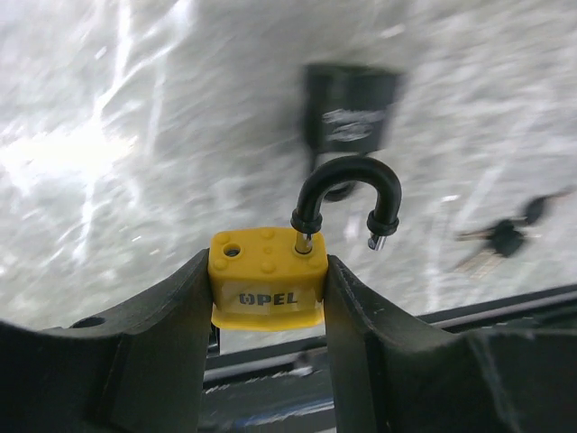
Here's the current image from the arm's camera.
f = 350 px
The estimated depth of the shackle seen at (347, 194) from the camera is 246 mm.
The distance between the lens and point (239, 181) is 234 mm.
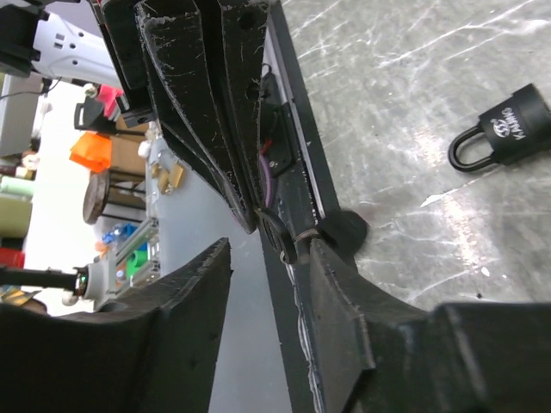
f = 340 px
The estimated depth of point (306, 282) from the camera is 465 mm.
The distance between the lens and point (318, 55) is 532 mm.
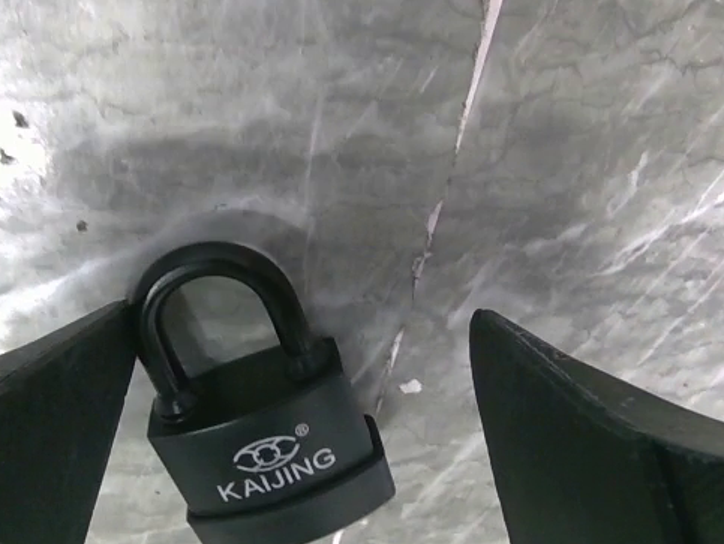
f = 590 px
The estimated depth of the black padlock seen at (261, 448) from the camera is 147 mm.
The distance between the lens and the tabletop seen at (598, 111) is 150 mm.
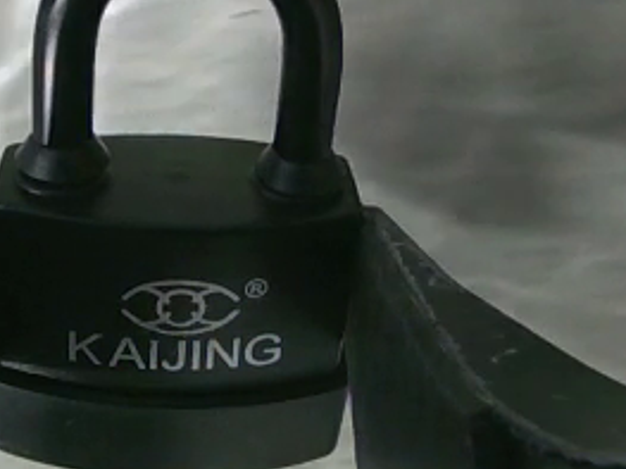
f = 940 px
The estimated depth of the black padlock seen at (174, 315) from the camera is 126 mm.
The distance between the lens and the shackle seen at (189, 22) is 189 mm.
